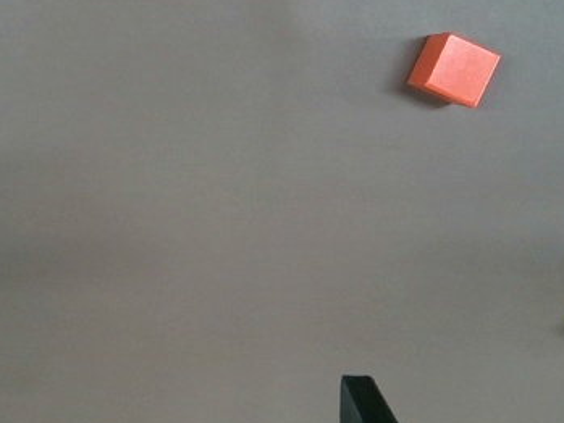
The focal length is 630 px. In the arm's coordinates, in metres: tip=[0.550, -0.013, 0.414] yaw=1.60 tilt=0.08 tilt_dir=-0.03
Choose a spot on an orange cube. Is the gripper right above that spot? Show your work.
Orange cube: pixel (454, 70)
Where the gripper would land: (190, 145)
Error right in the image: about 0.225 m
Error up in the image: about 0.066 m
Image right, in the arm's axes = (cos(yaw), sin(yaw)) = (cos(1.60), sin(1.60)) = (-0.029, 1.000)
Image up, in the arm's axes = (-sin(yaw), cos(yaw)) = (-1.000, -0.029)
Move = error right * image right + error up * image up = 0.225 * (-0.029, 1.000) + 0.066 * (-1.000, -0.029) = (-0.073, 0.223) m
Target = tip + move = (0.550, -0.013) + (-0.073, 0.223) = (0.477, 0.210) m
Length of the move = sqrt((-0.073)^2 + 0.223^2) = 0.235 m
Lined up (within 0.02 m)? 0.235 >= 0.02, so no
